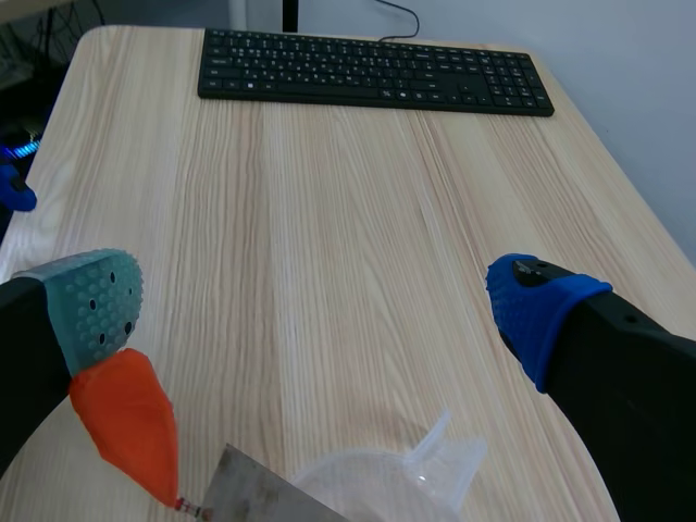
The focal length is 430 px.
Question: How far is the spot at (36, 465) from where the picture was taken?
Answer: Looks like 9.5 inches.

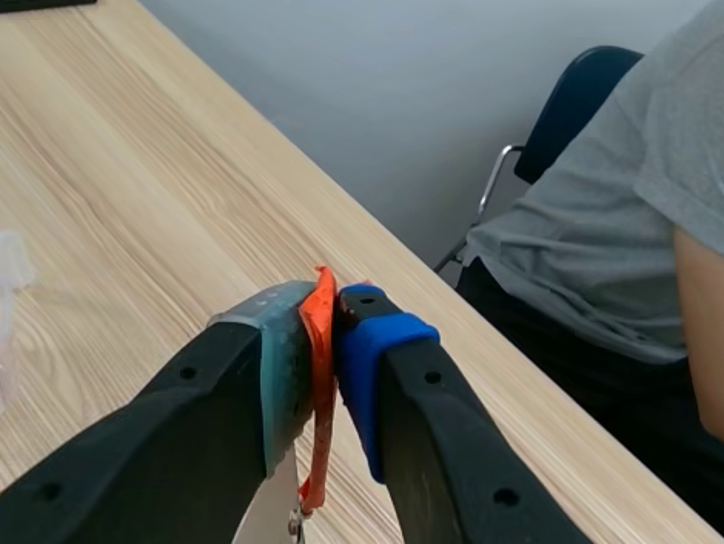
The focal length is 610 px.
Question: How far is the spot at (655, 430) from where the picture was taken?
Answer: Looks like 28.7 inches.

